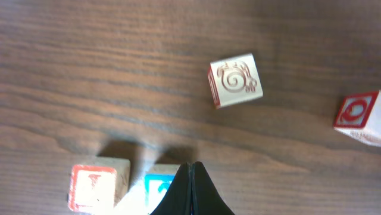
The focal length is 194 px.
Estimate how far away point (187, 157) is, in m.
0.159
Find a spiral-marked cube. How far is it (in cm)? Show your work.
Location: (235, 81)
Endpoints: (228, 57), (239, 102)
Span in the image = √((239 - 228)² + (102 - 57)²) = 46 px
Actual span ≈ 3.2 cm
Distance = focal length · actual span / span in the image = 194 · 3.2 / 46 = 13.5 cm
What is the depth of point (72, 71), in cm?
16.7
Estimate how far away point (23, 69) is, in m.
0.168
